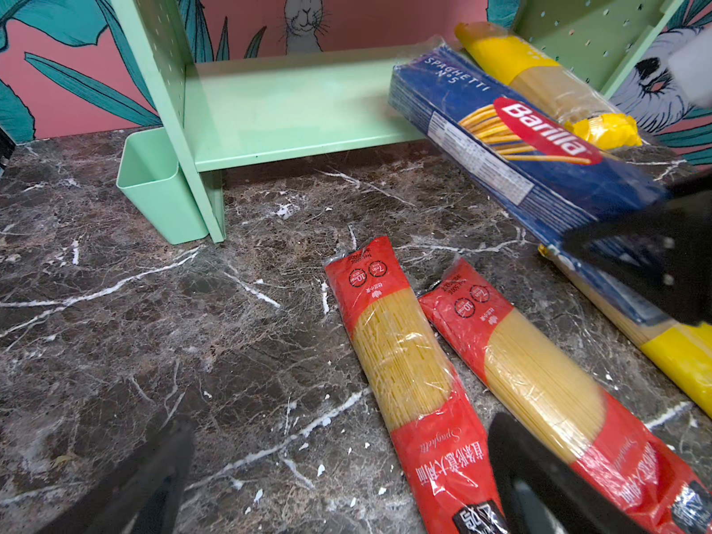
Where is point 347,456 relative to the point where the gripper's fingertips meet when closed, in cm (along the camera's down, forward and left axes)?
(11.2, 18.2, 0.2)

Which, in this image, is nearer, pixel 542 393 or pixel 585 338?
pixel 542 393

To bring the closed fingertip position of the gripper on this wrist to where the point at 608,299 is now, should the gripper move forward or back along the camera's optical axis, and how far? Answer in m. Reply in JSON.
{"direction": "forward", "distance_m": 0.107}

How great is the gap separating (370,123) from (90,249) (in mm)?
380

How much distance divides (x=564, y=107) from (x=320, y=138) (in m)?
0.259

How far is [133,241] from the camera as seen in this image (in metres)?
0.375

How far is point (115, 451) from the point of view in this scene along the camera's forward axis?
25.9 centimetres

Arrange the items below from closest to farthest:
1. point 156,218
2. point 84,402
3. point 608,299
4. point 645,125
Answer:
point 608,299, point 84,402, point 156,218, point 645,125

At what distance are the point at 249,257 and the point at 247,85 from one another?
0.198 metres

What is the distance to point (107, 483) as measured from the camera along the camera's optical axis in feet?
0.208

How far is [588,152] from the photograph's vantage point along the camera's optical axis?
0.207 metres

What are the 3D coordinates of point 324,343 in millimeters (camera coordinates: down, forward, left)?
(77, 329, 36)

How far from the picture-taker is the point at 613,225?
0.185 m

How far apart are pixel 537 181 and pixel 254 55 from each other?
1.687 ft

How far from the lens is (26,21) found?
38.2 centimetres

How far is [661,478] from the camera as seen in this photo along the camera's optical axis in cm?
26.3

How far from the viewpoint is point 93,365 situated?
294 millimetres

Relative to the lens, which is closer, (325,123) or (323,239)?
(325,123)

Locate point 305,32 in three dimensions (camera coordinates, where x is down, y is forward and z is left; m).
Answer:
(-0.386, 0.511, 0.090)

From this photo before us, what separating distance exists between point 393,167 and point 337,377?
0.325 meters

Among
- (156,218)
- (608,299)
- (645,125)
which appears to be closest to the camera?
(608,299)

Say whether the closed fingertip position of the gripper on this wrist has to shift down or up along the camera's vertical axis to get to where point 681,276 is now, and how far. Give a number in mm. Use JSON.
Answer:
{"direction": "up", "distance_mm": 44}

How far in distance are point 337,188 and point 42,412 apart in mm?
406

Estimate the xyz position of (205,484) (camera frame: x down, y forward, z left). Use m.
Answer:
(0.174, 0.255, 0.130)

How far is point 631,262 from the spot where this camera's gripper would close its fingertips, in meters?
0.198

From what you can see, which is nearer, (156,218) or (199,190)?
(199,190)

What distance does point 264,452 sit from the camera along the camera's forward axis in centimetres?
27.2
